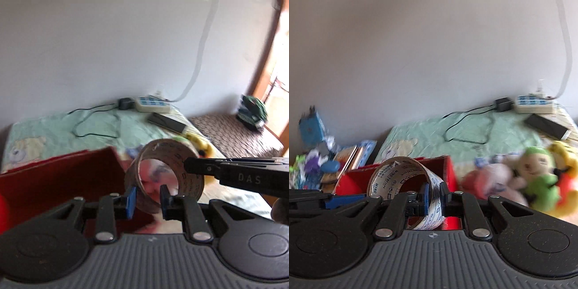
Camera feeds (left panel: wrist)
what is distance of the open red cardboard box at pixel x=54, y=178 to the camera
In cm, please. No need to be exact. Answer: 31 centimeters or so.
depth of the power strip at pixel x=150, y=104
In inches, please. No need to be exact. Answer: Approximately 29 inches.
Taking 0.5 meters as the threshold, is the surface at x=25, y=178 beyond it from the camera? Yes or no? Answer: No
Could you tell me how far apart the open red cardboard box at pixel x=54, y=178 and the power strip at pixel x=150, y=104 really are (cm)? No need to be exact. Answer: 54 centimeters
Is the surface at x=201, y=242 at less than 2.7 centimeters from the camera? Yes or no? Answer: No
